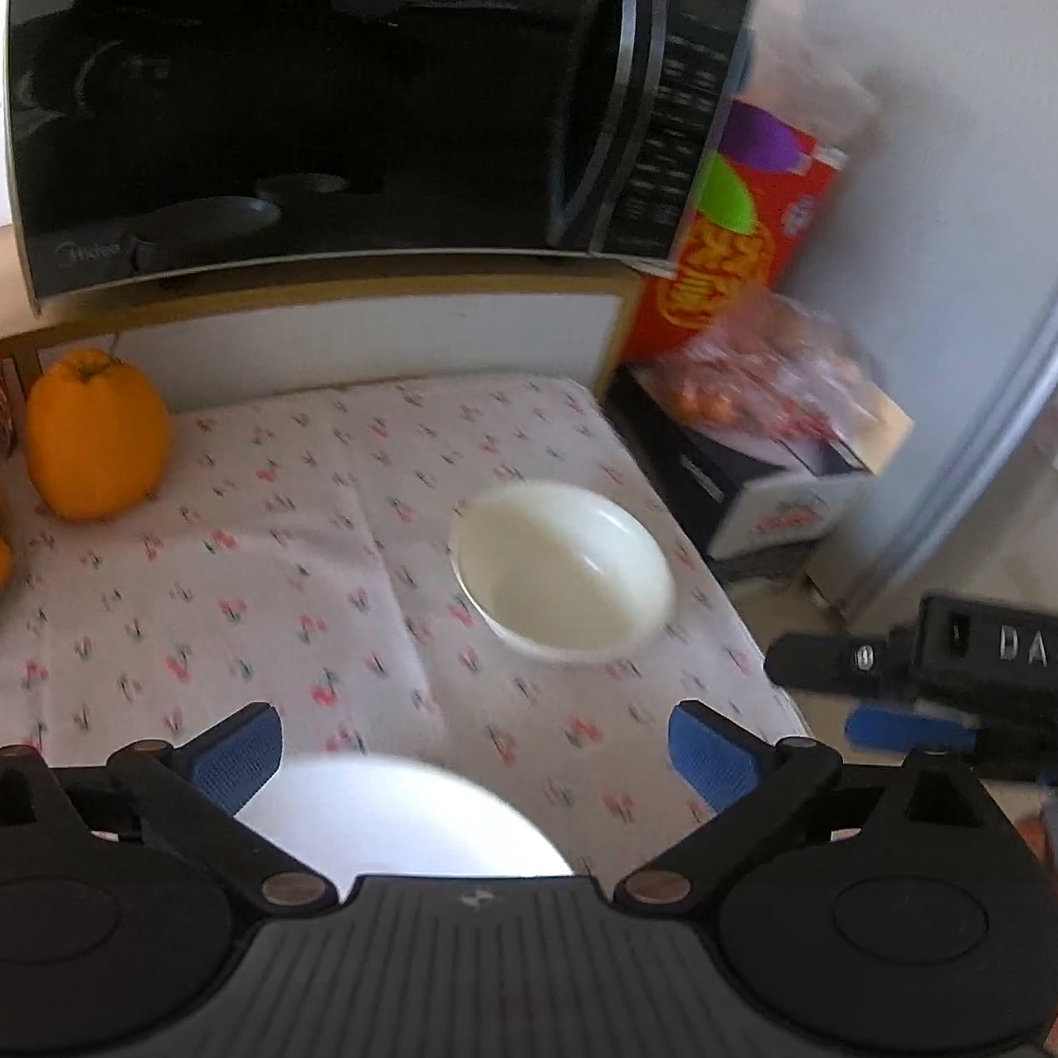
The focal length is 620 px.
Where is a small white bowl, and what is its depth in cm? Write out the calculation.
Pixel: (563, 572)
Opposite edges: (494, 486), (630, 656)
Span in pixels = √((630 − 494)² + (656 − 486)²) = 218 px
True span ≈ 11.8 cm
Distance from the camera = focal length × true span ÷ span in pixels = 620 × 11.8 ÷ 218 = 33.6 cm
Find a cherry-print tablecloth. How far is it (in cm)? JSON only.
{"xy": [281, 598], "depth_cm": 32.1}
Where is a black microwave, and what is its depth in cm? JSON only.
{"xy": [347, 134], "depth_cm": 28.3}
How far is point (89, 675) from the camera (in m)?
0.267
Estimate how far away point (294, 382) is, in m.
0.441
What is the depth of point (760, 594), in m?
0.826
